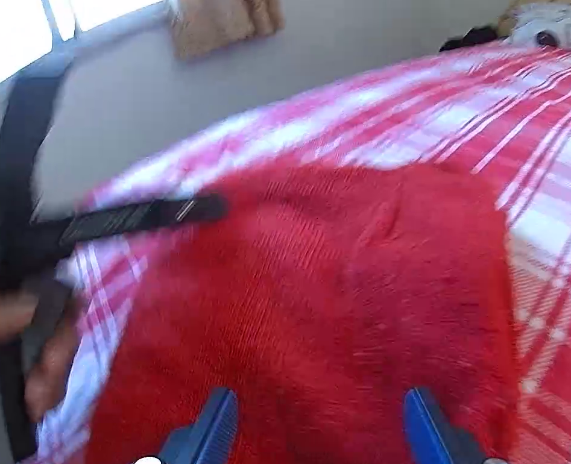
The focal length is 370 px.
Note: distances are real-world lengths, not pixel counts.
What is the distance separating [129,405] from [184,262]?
7.6cm

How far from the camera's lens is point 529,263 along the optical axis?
7.42 inches

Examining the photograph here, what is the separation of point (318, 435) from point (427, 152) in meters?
0.310

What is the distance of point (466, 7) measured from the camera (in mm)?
1450

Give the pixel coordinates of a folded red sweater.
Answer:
[315, 305]

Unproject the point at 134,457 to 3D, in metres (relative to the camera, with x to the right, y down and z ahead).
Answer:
(-0.064, 0.086, 0.119)

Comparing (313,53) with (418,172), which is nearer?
(418,172)

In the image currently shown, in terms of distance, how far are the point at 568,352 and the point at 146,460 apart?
18.0 cm

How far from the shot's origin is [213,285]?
0.543 ft

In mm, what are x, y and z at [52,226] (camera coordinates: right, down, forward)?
(-94, -6, 128)

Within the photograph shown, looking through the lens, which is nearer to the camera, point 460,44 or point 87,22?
point 87,22

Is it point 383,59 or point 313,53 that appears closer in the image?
point 313,53

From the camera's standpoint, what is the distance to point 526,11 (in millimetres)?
903

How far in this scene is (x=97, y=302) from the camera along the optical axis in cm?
27.6

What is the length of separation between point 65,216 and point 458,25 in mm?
2019

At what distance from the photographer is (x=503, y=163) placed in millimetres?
296

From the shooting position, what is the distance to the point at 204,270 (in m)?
0.175

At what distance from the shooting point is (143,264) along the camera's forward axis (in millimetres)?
302
